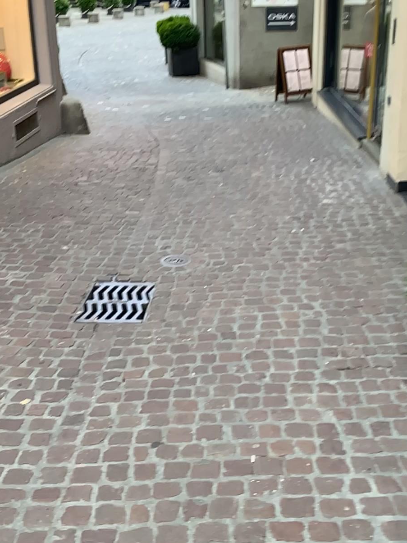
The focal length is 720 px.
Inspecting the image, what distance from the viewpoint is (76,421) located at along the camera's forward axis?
294 centimetres

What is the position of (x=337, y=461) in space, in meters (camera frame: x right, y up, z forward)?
(0.48, -0.68, 2.59)

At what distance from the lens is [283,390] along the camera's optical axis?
10.2 ft

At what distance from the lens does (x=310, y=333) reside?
3664 millimetres

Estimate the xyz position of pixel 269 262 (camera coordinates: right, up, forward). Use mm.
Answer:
(432, 60, 4671)

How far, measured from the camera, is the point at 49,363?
3427 mm

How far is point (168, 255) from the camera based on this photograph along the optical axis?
4866mm

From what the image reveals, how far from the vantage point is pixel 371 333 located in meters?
3.61

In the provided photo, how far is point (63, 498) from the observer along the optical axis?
2.47 meters

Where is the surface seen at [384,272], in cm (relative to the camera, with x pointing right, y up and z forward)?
(111, -1, 437)

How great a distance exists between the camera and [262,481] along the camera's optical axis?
251cm

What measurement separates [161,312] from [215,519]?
1780 mm

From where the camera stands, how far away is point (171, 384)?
3228 mm
